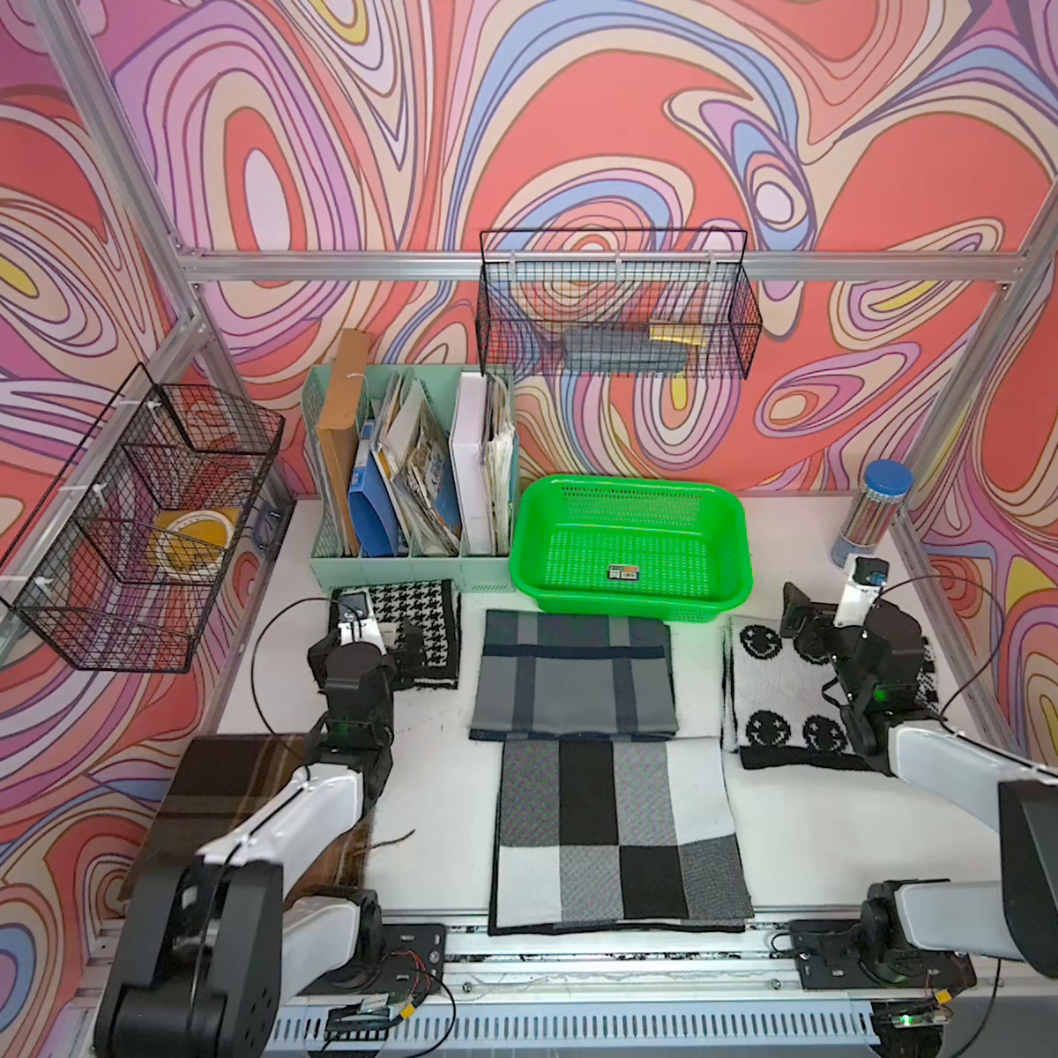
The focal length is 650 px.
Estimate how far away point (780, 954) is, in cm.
75.9
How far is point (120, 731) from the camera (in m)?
0.817
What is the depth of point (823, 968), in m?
0.739
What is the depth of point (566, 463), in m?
1.209
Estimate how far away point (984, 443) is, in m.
1.037
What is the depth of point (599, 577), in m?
1.105
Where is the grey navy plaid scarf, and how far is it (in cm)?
(563, 675), 96.6 cm
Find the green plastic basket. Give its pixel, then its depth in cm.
(593, 549), 114.3 cm
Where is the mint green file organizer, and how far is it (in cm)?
(411, 473), 95.4 cm
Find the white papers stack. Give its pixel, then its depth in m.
(481, 430), 0.953 m
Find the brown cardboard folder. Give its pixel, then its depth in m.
(343, 420), 0.860 m
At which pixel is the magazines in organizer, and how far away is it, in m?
(417, 457), 0.982 m
